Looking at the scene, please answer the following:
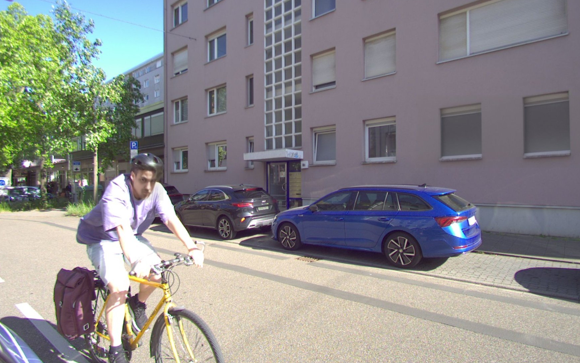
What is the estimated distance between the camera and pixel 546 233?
8265mm

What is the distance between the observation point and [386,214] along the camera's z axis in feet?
20.5

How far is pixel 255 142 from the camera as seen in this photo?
14.7 meters

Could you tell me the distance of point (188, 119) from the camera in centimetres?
1818

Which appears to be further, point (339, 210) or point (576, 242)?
point (576, 242)

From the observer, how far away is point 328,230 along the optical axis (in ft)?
23.0

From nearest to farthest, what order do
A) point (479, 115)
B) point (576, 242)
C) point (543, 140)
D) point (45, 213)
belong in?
point (576, 242), point (543, 140), point (479, 115), point (45, 213)

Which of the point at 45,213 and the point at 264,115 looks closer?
the point at 264,115

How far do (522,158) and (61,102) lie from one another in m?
20.4

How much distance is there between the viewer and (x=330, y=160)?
12.5m

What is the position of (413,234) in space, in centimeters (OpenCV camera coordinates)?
(218, 91, 595)

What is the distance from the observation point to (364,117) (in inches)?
446

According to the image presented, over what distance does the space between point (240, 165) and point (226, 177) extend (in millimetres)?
1141

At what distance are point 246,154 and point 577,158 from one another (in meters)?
11.4

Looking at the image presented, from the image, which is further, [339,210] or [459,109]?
[459,109]

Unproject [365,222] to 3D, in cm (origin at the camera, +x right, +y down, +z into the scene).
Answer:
(146, 77, 648)

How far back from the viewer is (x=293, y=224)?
7.77 metres

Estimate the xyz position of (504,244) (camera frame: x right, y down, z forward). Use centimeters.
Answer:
(475, 136, 750)

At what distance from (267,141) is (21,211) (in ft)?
56.7

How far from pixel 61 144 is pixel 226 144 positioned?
911 centimetres

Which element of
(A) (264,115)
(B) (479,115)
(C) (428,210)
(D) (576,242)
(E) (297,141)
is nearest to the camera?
(C) (428,210)

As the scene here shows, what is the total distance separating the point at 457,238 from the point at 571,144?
503 cm

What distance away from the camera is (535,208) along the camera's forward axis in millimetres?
8425
